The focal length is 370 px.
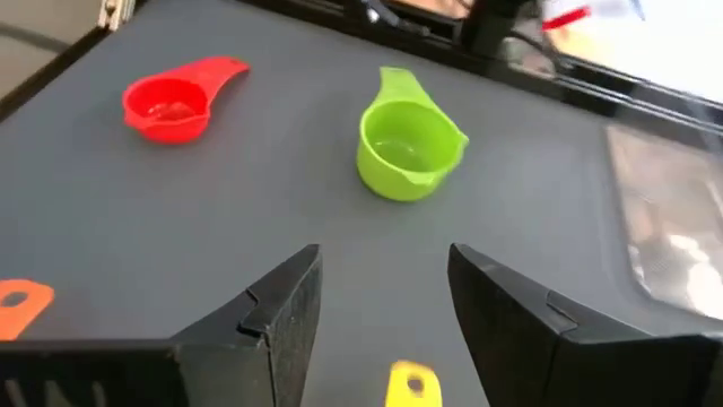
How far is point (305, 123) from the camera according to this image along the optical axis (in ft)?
1.105

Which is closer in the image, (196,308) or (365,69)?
(196,308)

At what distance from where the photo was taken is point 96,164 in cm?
27.4

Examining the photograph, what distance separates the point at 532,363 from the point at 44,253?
0.283 m

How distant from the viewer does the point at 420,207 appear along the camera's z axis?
12.17 inches

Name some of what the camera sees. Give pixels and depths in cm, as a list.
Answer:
- green cup (409,146): 33.3 cm
- basket (667,215): 34.7 cm

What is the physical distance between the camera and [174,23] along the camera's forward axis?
1.240 feet

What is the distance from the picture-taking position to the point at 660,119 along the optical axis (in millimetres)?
425

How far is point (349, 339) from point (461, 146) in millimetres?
168

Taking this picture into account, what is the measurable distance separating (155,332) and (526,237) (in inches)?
11.17

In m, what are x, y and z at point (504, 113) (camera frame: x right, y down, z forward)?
(0.159, -0.097, 0.400)

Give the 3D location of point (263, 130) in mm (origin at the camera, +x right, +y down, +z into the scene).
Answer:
(-81, -63, 322)

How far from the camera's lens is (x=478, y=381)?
24.0cm

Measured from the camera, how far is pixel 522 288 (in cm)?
7.9

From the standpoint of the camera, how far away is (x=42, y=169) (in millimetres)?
264

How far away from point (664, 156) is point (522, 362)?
0.450m

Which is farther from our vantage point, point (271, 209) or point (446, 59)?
point (446, 59)

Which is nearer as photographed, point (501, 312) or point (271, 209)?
point (501, 312)
